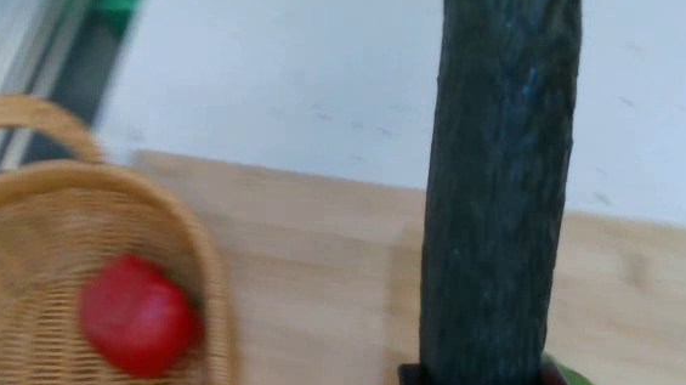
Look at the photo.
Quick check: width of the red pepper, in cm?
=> about 7.5 cm
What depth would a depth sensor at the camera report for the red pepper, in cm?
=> about 44.4 cm
